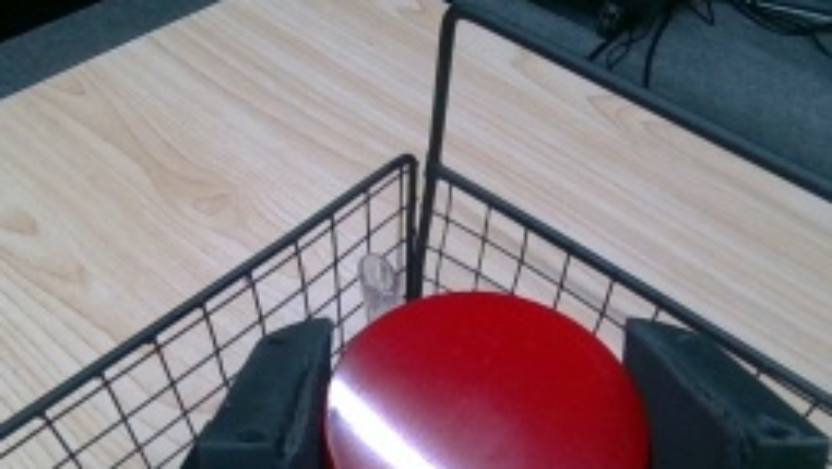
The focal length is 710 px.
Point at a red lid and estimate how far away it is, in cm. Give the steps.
Position in the image: (486, 431)
Edges: (329, 434), (646, 434)
Span in pixels = 646 − 329 = 317 px
Physical span ≈ 3.6 cm
Distance from the camera = focal length × physical span ÷ span in pixels = 710 × 3.6 ÷ 317 = 8.1 cm
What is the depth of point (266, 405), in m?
0.075
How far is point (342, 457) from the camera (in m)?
0.077
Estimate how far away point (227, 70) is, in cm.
34.8
